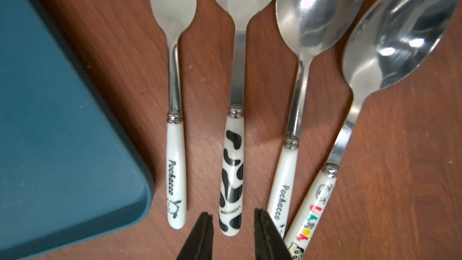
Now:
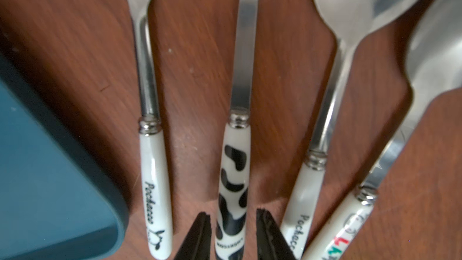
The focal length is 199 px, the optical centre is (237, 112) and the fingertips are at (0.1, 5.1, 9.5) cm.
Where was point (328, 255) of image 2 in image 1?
[307, 222]
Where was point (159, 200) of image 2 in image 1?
[178, 175]
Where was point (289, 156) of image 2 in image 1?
[273, 141]
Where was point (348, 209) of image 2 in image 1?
[318, 182]
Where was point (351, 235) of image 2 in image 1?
[322, 202]
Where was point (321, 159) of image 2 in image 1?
[294, 141]
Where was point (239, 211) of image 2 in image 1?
[237, 182]
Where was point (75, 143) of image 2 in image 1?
[123, 130]
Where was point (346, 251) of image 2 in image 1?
[323, 221]
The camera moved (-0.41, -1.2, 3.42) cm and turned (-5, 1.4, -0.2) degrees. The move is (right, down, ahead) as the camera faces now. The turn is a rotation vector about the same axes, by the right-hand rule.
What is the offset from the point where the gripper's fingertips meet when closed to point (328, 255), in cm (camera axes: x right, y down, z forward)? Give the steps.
Match in image 1: (307, 222)
Lens distortion: small
Without the rotation = (307, 222) rotated by (5, -1.4, 0.2) degrees = (298, 200)
Disparity in y = 200 − 255 = -55 px
Pixels from centre = 200 − 112 = 88 px
Depth = (focal length × move down − pixels from centre × move ahead) ÷ disparity = (199 × (-1.2) − 88 × 3.42) ÷ (-55) = (-238.8 − 300.96) ÷ (-55) = -539.76 ÷ (-55) = 9.8 cm
Right of the camera ≈ 4.5 cm
Down from the camera ≈ 6.6 cm
From the fingertips = (right, down, depth) − fingertips = (4.5, 6.6, 9.8) − (0.1, 5.1, 9.5) = (4.4, 1.5, 0.3) cm
Between the fingers? maybe
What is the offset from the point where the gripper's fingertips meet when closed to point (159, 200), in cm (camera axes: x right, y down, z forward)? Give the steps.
Match in image 1: (178, 175)
Lens distortion: small
Without the rotation = (178, 175) rotated by (5, -1.4, 0.2) degrees = (174, 157)
Disparity in y = 157 − 200 = -43 px
Pixels from centre = 157 − 112 = 45 px
Depth = (focal length × move down − pixels from centre × move ahead) ÷ disparity = (199 × (-1.2) − 45 × 3.42) ÷ (-43) = (-238.8 − 153.9) ÷ (-43) = -392.7 ÷ (-43) = 9.1 cm
Right of the camera ≈ -3.6 cm
Down from the camera ≈ 3.8 cm
From the fingertips = (right, down, depth) − fingertips = (-3.6, 3.8, 9.1) − (0.1, 5.1, 9.5) = (-3.7, -1.3, -0.4) cm
Between the fingers? maybe
